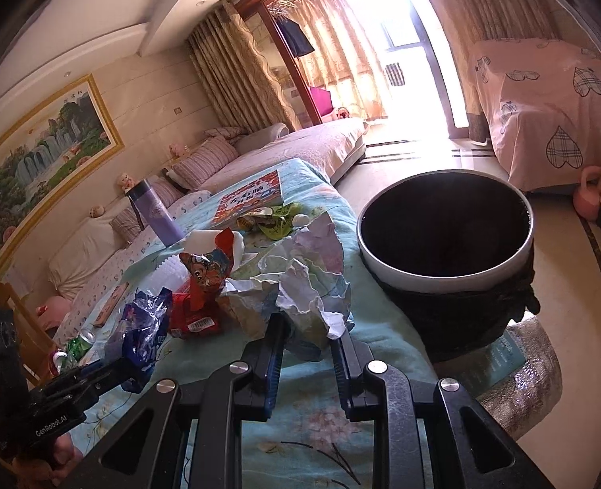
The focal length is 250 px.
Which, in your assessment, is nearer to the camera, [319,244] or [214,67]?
[319,244]

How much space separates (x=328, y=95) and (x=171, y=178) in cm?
250.4

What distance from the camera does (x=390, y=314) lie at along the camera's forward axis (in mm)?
182

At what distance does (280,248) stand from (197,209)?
73.4cm

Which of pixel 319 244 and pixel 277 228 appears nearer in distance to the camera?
pixel 319 244

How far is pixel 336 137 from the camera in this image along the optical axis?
5.265 ft

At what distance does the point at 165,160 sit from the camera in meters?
2.31

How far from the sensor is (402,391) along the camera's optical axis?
0.202 ft

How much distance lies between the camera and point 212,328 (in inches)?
10.00

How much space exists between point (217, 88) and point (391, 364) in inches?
126.59

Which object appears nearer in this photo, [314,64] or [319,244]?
[319,244]

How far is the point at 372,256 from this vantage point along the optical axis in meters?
0.21

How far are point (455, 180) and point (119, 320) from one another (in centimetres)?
41.0

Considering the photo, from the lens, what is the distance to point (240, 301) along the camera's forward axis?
4.34 inches

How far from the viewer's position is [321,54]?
284.3 centimetres

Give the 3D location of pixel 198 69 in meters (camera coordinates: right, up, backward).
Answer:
(-1.279, 2.216, -2.288)

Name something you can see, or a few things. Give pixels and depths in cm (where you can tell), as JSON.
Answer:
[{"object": "red snack packet", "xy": [196, 314], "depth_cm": 25.4}, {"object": "black bin", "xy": [446, 274]}, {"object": "crumpled paper wad", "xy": [299, 287], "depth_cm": 11.2}, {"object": "cartoon-printed foil bag", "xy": [209, 269], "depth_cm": 23.1}]

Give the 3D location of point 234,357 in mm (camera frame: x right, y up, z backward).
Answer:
(-66, -110, -217)
